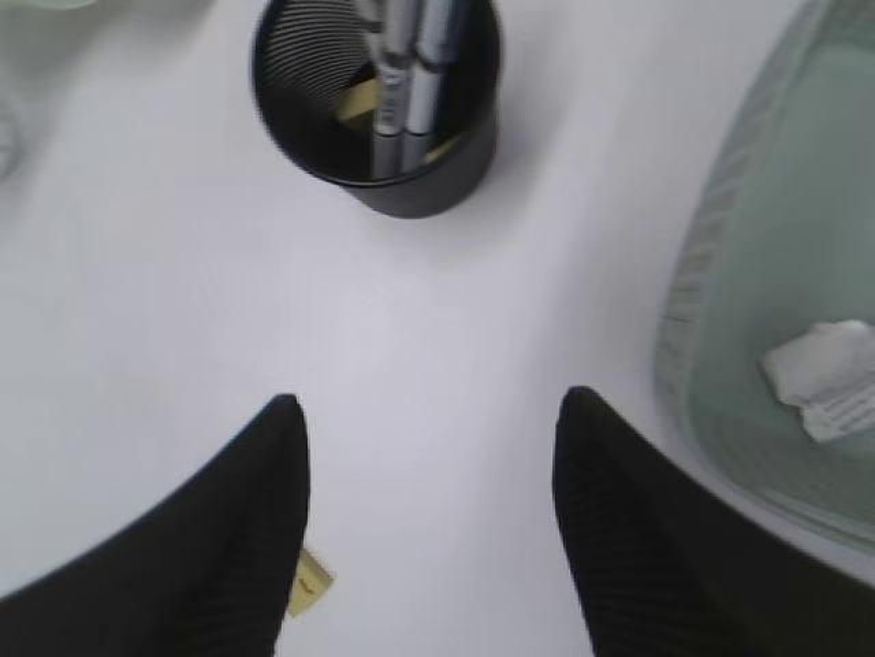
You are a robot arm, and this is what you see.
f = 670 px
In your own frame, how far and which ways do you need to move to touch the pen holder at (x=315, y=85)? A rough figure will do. Left by 4 centimetres / up by 4 centimetres / forward by 17 centimetres
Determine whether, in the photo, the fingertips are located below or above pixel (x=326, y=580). Above
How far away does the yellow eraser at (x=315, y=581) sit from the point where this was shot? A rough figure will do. 30 centimetres
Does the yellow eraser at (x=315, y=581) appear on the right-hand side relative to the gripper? No
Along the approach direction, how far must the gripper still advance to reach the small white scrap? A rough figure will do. 13 centimetres
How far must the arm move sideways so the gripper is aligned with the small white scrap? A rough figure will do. Right by 16 centimetres
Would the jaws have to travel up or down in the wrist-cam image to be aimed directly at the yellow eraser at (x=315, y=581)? Down
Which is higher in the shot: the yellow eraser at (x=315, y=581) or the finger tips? The finger tips
